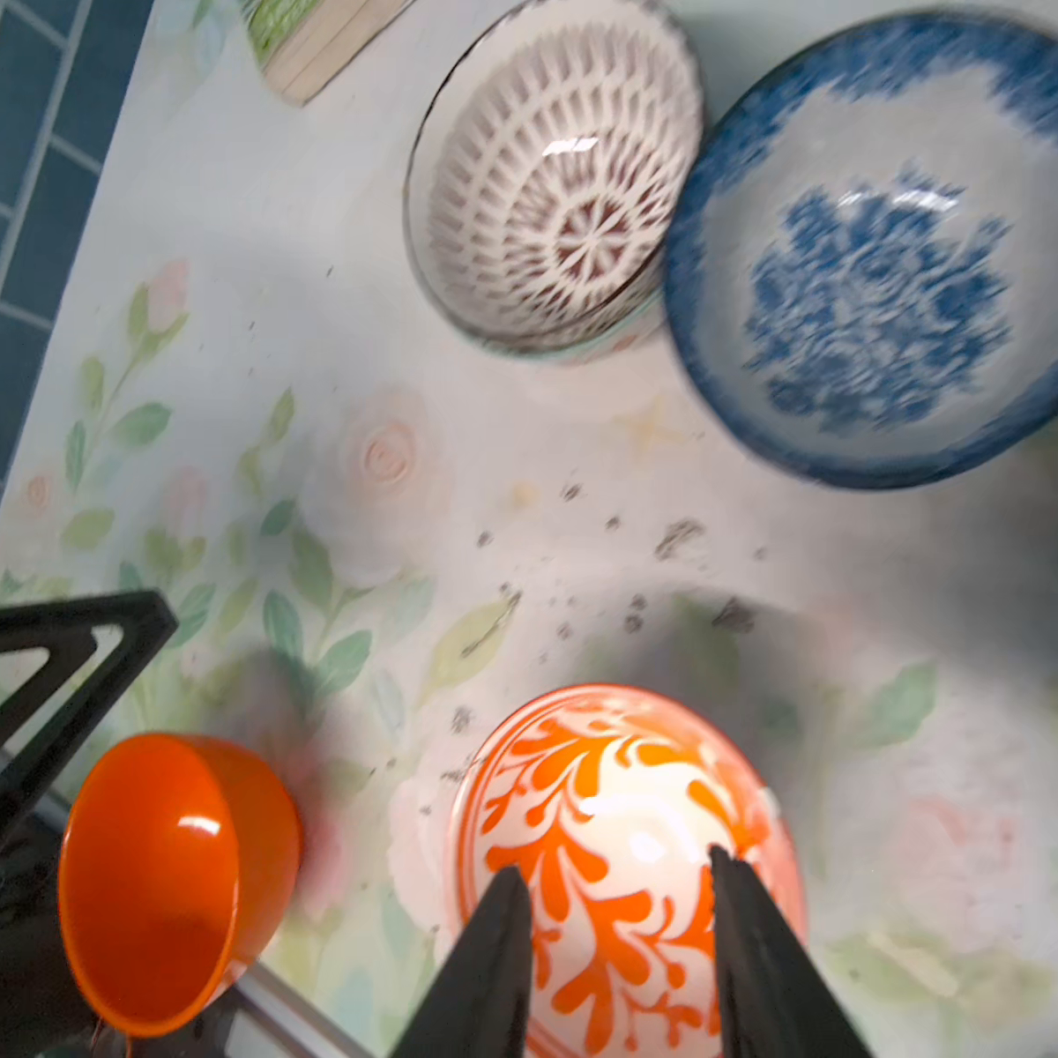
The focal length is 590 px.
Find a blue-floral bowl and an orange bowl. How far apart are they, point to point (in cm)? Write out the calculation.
Blue-floral bowl: at (912, 229), depth ≈ 18.9 cm
Orange bowl: at (178, 865), depth ≈ 29.6 cm
Difference across the image ≈ 39.4 cm
Depth difference = 29.6 - 18.9 = 10.7 cm
Straight-line distance = √(difference across the image² + depth difference²) = √(39.4² + 10.7²) = 40.8 cm
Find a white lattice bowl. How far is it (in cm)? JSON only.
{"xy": [560, 134], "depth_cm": 23.9}
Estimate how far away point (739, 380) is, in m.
0.19
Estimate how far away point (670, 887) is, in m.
0.21
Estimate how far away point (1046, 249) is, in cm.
16.2
